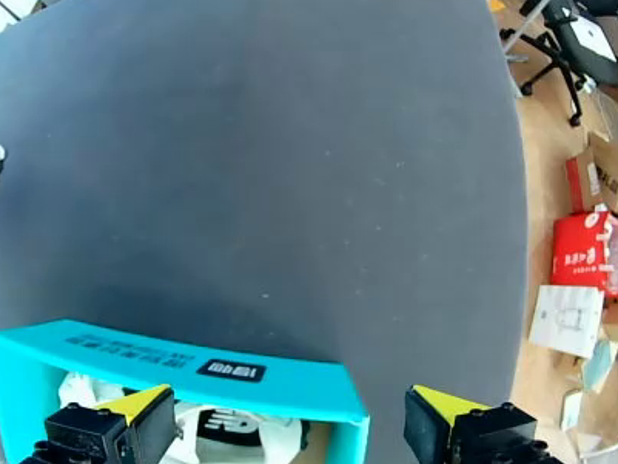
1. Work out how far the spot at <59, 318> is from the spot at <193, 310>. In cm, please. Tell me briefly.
Roughly 20.9 cm.
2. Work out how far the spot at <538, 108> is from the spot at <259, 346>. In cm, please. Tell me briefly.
Roughly 167.4 cm.
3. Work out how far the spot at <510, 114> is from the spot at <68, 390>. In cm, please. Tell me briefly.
Roughly 66.9 cm.
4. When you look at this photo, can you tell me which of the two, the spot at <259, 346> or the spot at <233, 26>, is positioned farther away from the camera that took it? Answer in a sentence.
The spot at <233, 26> lies farther out.
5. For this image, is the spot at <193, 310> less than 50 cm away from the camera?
yes
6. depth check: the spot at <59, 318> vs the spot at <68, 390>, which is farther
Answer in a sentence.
The spot at <59, 318> is further away.
